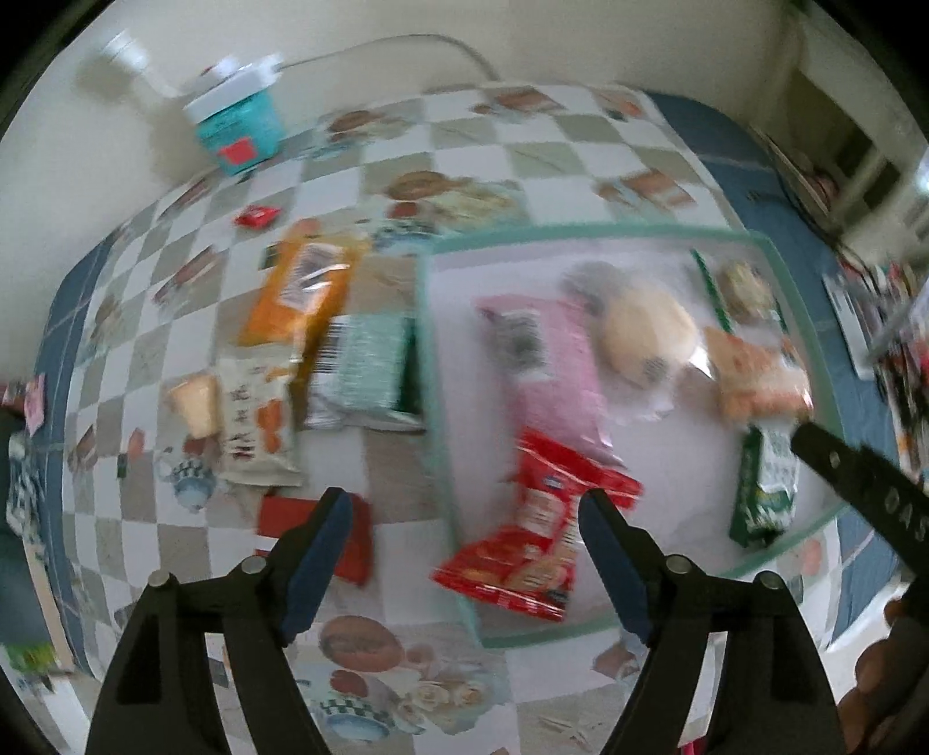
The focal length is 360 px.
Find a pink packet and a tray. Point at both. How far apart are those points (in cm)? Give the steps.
Pink packet: pixel (543, 344), depth ≈ 17.1 cm
Tray: pixel (685, 457), depth ≈ 18.5 cm
Offset in the image plane ≈ 11.4 cm
Depth offset = 18.5 − 17.1 = 1.4 cm
Straight-line distance = √(offset in the image plane² + depth offset²) = √(11.4² + 1.4²) = 11.5 cm
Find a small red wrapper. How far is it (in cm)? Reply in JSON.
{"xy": [521, 570], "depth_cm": 13.2}
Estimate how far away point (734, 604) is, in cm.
5.1
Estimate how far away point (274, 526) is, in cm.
16.7
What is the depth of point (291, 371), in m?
0.185
